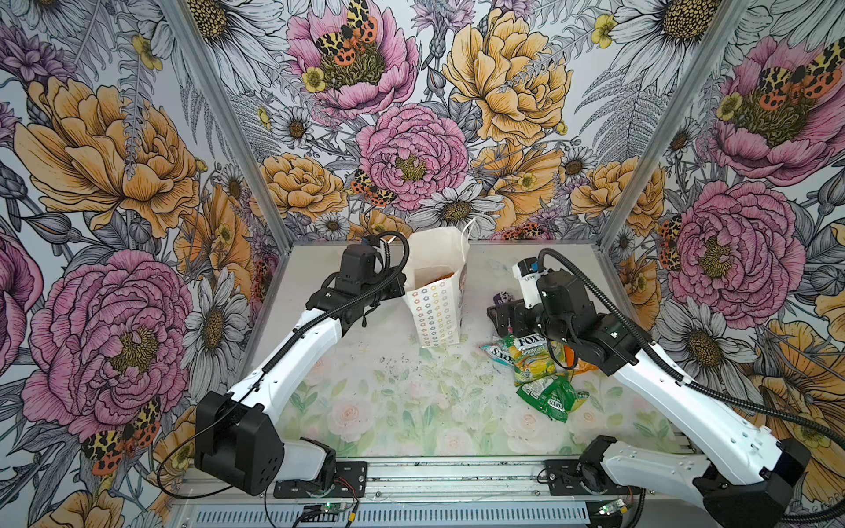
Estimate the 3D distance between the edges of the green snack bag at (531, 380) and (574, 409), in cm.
11.6
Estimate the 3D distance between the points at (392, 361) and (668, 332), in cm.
78.9
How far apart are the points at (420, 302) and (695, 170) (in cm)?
77.7
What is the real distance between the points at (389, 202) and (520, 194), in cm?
44.2
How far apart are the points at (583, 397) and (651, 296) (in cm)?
43.5
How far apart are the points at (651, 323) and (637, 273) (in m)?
0.170
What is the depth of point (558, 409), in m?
0.814
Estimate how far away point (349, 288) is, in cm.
61.8
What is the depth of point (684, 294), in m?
0.897
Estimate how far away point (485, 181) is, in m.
1.077
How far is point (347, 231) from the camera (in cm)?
124.0
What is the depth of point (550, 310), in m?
0.549
